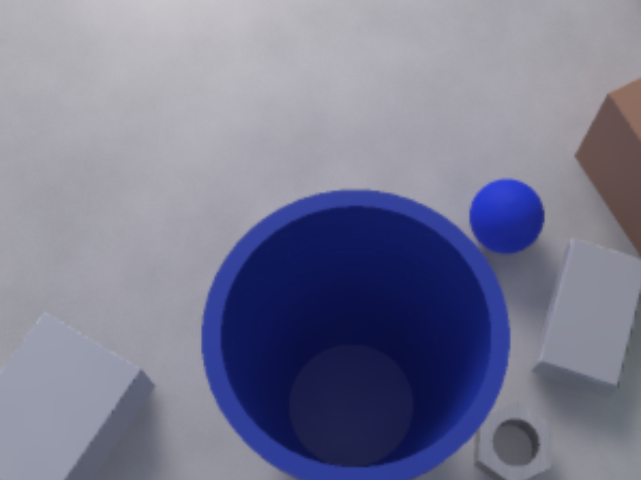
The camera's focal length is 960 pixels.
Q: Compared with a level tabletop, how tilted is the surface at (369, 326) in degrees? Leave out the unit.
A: 79
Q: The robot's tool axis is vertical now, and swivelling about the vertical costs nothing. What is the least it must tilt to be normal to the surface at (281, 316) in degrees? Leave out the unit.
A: 82
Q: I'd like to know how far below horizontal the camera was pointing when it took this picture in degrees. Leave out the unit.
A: 69
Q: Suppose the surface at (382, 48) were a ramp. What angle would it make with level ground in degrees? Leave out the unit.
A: 0
